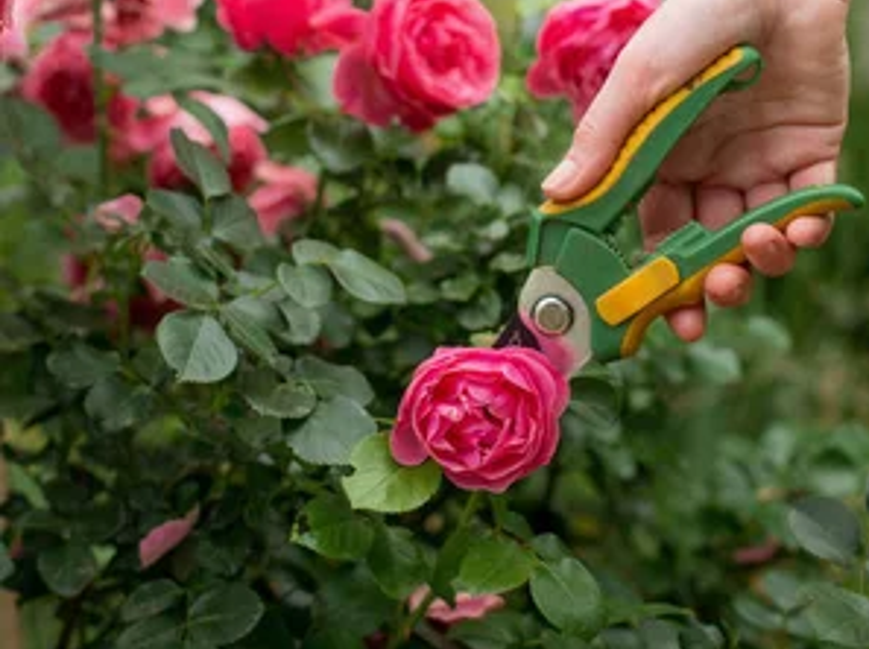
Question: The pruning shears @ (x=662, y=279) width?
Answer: Close to 6.3 centimeters.

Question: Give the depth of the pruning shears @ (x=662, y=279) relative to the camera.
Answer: I'd say 122.9 centimeters.

